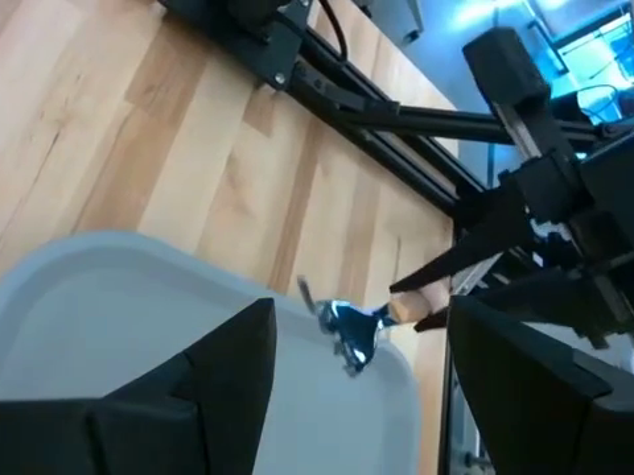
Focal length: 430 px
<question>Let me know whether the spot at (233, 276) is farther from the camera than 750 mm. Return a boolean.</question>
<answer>false</answer>
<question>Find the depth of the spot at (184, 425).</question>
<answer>~53 mm</answer>
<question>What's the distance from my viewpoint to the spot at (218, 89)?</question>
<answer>~368 mm</answer>
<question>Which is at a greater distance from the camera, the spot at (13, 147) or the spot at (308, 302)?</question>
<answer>the spot at (308, 302)</answer>
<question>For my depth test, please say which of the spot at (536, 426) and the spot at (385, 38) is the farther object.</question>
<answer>the spot at (385, 38)</answer>
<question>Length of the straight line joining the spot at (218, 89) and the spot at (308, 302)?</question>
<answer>~200 mm</answer>
